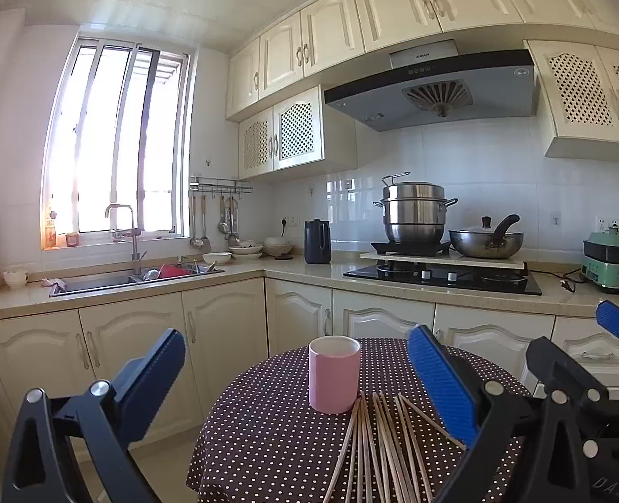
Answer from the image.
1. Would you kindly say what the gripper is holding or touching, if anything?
It doesn't appear to be holding anything.
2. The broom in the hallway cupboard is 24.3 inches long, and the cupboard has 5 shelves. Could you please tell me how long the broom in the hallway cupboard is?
24.3 inches
3. Say which is more distant from the camera: the pale countertop at (307,273) or the wok at (486,242).
pale countertop
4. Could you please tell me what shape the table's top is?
The table's top is round.
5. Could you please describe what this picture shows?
It shows a kitchen with cream cabinets, a sink by a bright window and a stove with cookware, seen past two gripper arms above a cloth-covered table with a pink cup and thin wooden sticks.
